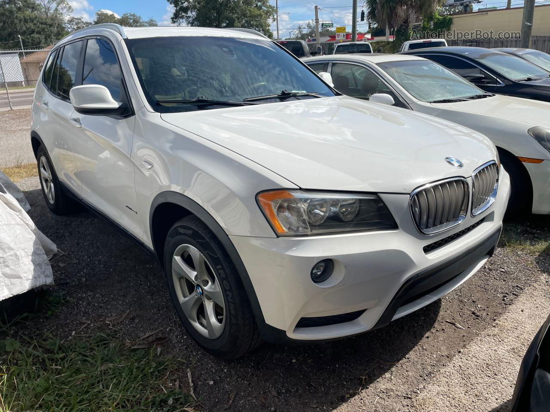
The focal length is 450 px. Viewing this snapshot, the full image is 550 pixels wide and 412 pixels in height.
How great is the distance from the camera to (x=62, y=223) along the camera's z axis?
463 cm

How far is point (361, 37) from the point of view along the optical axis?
52.5m

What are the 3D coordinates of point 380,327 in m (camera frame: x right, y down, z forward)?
(0.49, 0.57, 2.10)

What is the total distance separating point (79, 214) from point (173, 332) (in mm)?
2612

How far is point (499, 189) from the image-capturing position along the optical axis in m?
2.74

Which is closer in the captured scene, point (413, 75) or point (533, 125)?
point (533, 125)

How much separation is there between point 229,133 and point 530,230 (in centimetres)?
320

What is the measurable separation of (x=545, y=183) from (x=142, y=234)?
3339mm

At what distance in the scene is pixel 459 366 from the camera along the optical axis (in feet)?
8.09

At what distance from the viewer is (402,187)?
2043mm

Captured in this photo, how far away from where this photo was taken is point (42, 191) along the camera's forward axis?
16.5 feet

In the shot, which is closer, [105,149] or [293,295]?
[293,295]

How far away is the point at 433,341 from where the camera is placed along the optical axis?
2.68 m

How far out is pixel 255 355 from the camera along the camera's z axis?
257cm

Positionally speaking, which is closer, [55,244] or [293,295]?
[293,295]

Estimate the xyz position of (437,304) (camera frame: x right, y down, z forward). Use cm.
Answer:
(110, 67, 306)

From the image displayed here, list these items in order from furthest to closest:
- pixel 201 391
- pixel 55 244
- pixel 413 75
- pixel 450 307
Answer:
1. pixel 413 75
2. pixel 55 244
3. pixel 450 307
4. pixel 201 391

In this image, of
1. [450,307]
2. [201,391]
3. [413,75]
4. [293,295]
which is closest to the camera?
[293,295]

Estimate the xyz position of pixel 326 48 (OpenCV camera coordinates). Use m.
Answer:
(4.43, -13.51, 38.62)

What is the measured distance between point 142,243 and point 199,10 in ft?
157

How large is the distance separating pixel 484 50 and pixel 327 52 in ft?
90.1

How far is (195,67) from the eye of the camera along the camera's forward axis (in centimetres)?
307

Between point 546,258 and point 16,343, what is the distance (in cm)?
385
